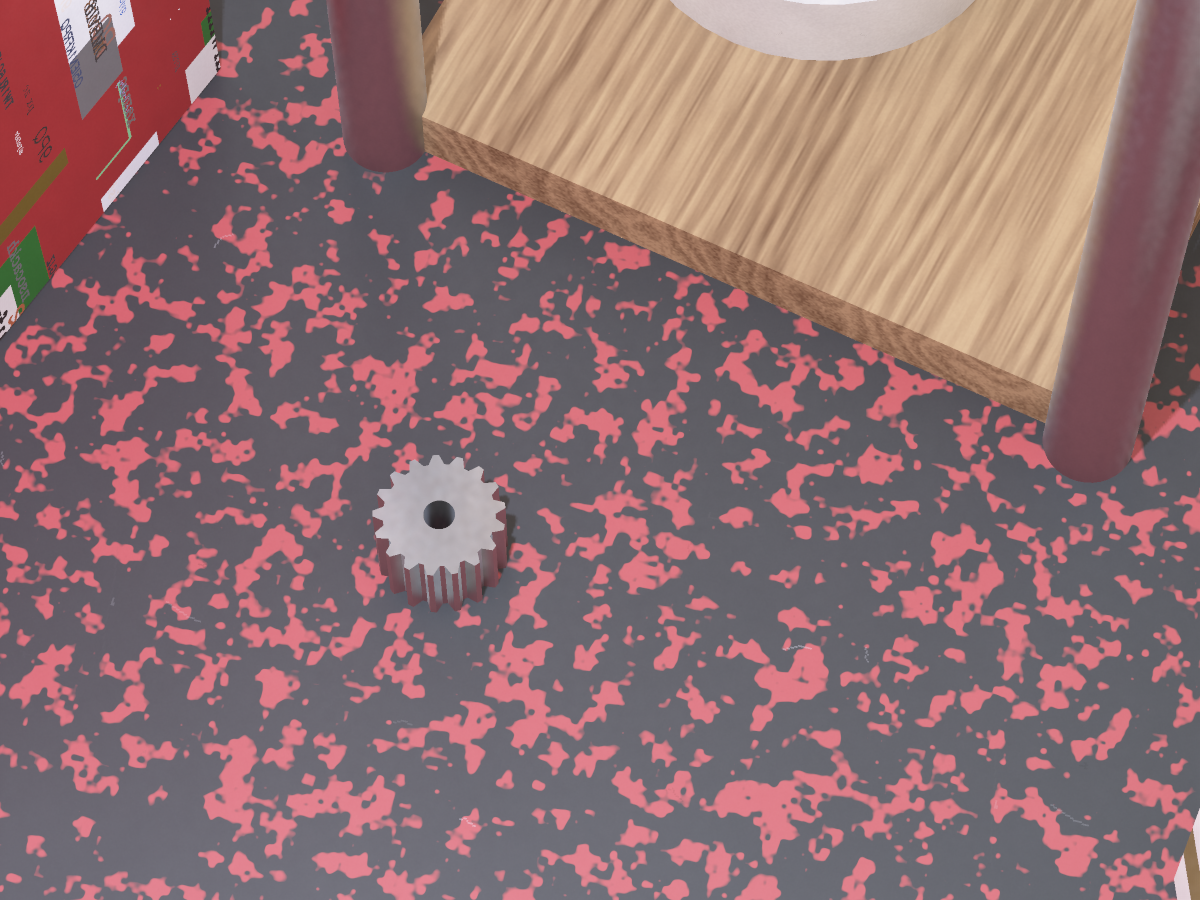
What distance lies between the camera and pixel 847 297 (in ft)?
2.929

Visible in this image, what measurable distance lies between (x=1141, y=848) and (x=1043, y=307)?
0.126m

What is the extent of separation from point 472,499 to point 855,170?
0.122 m

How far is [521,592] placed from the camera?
87.8 cm

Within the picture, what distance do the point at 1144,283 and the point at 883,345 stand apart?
0.351ft

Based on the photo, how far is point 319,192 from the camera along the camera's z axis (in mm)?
924

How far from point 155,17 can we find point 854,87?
16.2cm

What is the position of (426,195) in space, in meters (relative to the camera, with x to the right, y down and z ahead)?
(-0.041, -0.059, 0.923)

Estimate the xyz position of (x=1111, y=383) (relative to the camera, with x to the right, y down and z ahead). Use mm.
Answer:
(109, -14, 846)

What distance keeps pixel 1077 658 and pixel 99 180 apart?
24.8 cm

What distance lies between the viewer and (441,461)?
871 millimetres

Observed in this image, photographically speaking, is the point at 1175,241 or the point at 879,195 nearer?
the point at 1175,241

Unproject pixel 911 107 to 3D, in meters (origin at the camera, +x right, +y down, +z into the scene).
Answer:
(0.072, -0.079, 0.915)

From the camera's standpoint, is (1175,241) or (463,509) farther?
(463,509)

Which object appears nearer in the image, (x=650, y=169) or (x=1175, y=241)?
(x=1175, y=241)

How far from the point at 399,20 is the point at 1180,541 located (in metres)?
0.209

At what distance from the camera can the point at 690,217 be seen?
90.2cm

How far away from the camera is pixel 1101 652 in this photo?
871 millimetres

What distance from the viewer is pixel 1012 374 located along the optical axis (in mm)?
884

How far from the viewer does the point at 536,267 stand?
91.5cm

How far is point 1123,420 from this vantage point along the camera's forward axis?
86.4 cm
